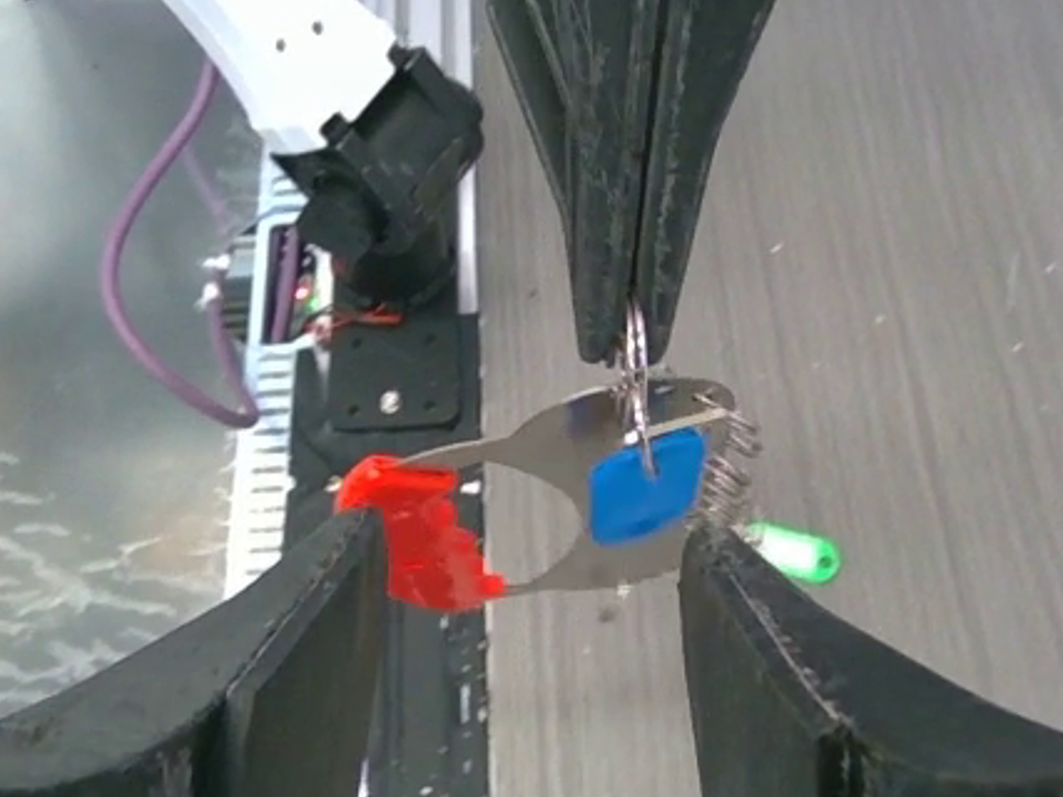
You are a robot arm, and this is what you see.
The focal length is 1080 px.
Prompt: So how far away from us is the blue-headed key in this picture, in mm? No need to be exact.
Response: 193 millimeters

